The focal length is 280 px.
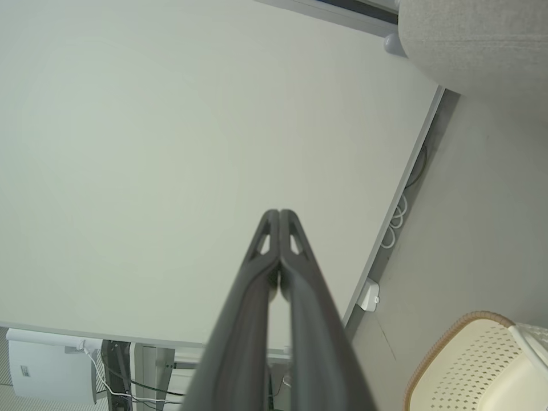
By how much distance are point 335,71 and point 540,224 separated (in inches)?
18.70

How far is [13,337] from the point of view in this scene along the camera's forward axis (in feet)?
3.08

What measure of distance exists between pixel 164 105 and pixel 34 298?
67.7cm

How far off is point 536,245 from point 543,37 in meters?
0.42

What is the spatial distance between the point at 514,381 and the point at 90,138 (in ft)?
3.04

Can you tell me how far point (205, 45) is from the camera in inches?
21.95

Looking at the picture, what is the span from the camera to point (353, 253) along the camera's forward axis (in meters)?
0.81

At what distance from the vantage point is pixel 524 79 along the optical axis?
0.20 meters

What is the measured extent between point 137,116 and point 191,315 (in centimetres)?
58.6

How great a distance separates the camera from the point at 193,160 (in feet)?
2.15

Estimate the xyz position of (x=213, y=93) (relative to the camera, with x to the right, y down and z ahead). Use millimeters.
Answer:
(-129, -239, 598)

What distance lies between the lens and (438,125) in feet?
2.38

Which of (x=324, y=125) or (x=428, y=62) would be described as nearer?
(x=428, y=62)

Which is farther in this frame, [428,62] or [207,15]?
[207,15]

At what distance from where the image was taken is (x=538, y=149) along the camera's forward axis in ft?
1.50

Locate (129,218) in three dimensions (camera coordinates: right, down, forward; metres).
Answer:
(-0.359, 0.033, 0.704)

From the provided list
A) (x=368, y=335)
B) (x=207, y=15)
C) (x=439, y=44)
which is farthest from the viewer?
(x=368, y=335)

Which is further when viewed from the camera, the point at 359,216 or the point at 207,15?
the point at 359,216

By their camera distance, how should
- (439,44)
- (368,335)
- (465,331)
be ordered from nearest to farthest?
(439,44), (465,331), (368,335)

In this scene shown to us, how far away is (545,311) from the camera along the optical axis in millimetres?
407

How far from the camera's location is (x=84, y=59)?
550mm

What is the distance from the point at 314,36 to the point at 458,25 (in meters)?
0.39

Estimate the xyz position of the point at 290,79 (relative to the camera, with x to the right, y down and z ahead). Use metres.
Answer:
(0.036, -0.272, 0.597)
